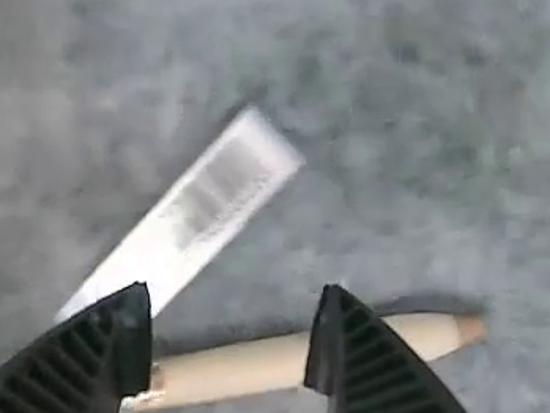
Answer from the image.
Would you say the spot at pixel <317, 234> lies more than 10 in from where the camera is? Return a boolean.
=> false
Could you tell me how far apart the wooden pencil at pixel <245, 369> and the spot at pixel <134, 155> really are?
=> about 54 mm
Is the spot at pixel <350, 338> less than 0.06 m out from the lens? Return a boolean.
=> false
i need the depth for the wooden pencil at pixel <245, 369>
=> about 159 mm
